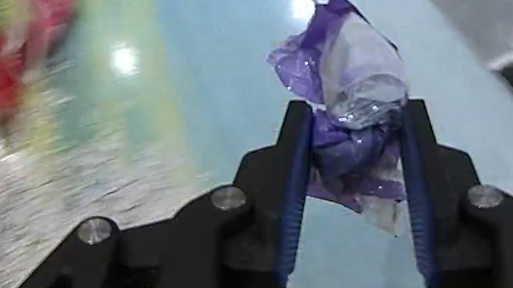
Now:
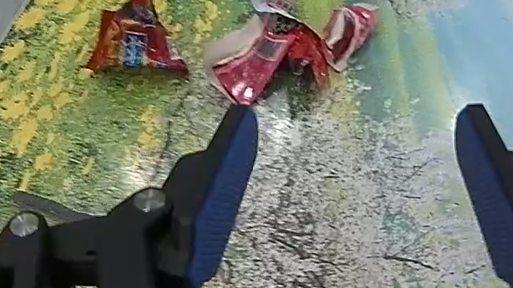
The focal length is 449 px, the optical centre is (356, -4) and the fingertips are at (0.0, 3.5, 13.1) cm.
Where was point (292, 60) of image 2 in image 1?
out of view
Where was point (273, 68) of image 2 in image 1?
out of view
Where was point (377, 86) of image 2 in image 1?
[82, 92]
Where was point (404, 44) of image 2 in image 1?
[112, 20]
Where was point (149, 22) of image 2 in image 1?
out of view
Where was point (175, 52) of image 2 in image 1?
out of view
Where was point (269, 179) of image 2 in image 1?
out of view
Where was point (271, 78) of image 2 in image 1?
out of view
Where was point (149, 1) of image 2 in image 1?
out of view
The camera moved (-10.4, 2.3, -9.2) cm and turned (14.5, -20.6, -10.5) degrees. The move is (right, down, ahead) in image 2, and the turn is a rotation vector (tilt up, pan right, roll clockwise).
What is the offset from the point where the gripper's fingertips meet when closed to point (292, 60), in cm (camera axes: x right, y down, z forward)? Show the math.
In image 1: out of view, so can't triangulate
Depth ≈ 32.7 cm
Right of the camera = (x - centre x) * depth / focal length = (292 - 356) * 32.7 / 449 = -4.7 cm
Down from the camera = (y - centre y) * depth / focal length = (60 - (-4)) * 32.7 / 449 = 4.7 cm
Offset = (right, down, depth) - fingertips = (-4.7, 4.7, 32.7) - (0.0, 3.5, 13.1) = (-4.7, 1.2, 19.6) cm
Between the fingers? no
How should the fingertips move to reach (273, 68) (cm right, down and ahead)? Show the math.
In image 1: out of view, so can't triangulate
Depth ≈ 32.0 cm
Right of the camera ≈ -6.1 cm
Down from the camera ≈ 5.3 cm
Offset = (right, down, depth) - fingertips = (-6.1, 5.3, 32.0) - (0.0, 3.5, 13.1) = (-6.1, 1.8, 18.9) cm
Between the fingers? no
